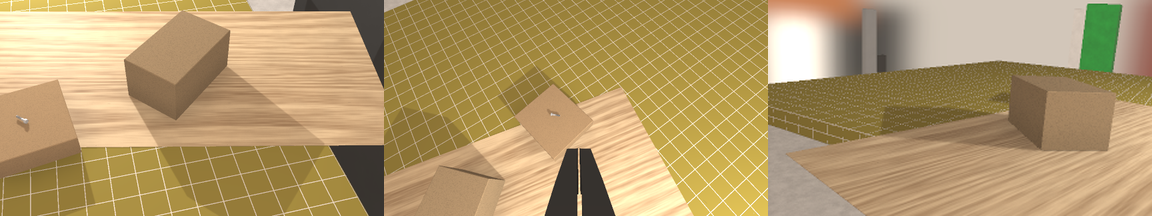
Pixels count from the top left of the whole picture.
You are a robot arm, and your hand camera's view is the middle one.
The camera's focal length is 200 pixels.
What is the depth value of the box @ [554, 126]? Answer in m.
The box @ [554, 126] lies at roughly 0.347m from the camera.

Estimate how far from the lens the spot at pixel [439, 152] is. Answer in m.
The estimated depth of the spot at pixel [439, 152] from the camera is 0.362m.

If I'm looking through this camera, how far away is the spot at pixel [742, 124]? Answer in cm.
Relative to the camera, the spot at pixel [742, 124] sits at a depth of 37.5cm.

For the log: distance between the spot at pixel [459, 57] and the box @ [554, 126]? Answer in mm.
From the spot at pixel [459, 57] to the box @ [554, 126] it is 287mm.

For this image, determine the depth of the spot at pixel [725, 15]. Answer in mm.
From where the picture was taken, the spot at pixel [725, 15] is about 482mm away.

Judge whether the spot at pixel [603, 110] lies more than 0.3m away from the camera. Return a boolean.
True

